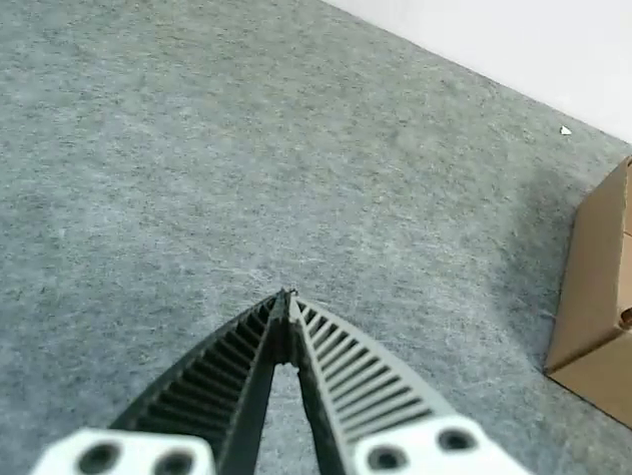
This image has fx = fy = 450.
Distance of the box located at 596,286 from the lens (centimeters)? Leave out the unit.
22.5

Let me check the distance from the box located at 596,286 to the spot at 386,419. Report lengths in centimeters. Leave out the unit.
19.0

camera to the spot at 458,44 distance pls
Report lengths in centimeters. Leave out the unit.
40.3

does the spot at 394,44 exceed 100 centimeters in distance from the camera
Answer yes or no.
No

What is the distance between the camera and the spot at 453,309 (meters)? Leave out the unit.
0.238

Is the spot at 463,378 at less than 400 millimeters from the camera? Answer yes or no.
Yes

